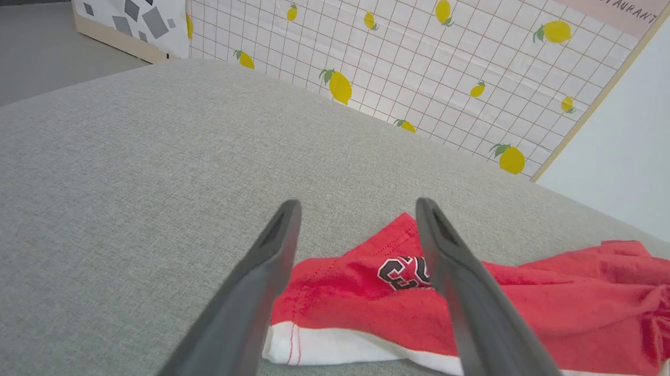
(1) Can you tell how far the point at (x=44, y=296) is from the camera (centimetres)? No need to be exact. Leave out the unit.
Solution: 15
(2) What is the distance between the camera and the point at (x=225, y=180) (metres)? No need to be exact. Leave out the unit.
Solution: 0.24
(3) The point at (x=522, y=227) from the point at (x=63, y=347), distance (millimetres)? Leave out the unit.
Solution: 355
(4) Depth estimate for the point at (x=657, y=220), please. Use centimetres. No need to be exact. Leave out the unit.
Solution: 86
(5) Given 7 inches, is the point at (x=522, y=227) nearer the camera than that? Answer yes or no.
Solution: no
